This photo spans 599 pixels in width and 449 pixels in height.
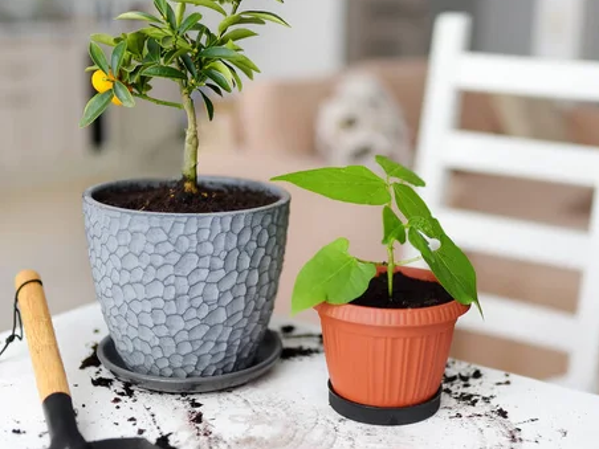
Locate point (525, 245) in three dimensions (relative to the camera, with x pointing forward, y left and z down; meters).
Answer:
(1.28, -0.34, 0.03)

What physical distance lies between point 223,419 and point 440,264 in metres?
0.22

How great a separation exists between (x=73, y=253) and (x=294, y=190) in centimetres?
188

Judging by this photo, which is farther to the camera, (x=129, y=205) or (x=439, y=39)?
(x=439, y=39)

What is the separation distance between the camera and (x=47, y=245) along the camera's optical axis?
3725mm

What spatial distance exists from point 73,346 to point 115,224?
8.0 inches

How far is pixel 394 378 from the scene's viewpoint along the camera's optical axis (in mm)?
672

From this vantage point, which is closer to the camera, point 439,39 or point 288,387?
point 288,387

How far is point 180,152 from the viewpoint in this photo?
3320 mm

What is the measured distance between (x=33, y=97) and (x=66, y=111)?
0.24 m

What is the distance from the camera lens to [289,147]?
258 centimetres

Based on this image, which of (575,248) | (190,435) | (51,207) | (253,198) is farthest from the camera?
(51,207)

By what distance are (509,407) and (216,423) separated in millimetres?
248

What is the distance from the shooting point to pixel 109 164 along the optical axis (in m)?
5.49

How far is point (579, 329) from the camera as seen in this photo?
1.21 meters

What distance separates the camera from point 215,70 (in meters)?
0.70

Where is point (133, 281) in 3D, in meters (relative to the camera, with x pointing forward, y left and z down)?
(0.70, 0.14, 0.05)

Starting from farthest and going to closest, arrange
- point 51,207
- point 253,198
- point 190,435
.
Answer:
point 51,207 → point 253,198 → point 190,435

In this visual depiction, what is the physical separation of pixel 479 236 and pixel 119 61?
796mm

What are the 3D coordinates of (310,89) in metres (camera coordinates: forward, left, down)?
(2.79, -0.04, -0.44)

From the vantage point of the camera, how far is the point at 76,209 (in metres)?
4.41

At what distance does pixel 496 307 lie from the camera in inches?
51.0

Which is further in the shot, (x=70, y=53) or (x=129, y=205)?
(x=70, y=53)
